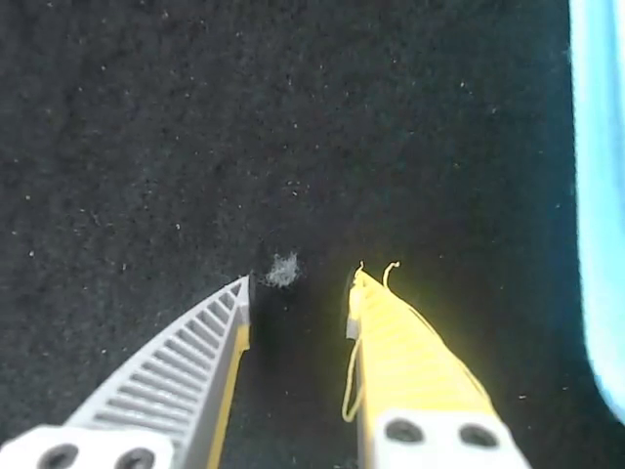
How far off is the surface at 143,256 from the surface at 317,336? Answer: 5.7 centimetres
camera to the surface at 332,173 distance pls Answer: 13.3 centimetres
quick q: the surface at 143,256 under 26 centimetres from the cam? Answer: yes
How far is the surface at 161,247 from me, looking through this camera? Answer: 13.1 centimetres
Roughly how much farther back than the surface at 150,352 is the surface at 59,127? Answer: 4.2 centimetres
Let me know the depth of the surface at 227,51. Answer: 13.4 centimetres
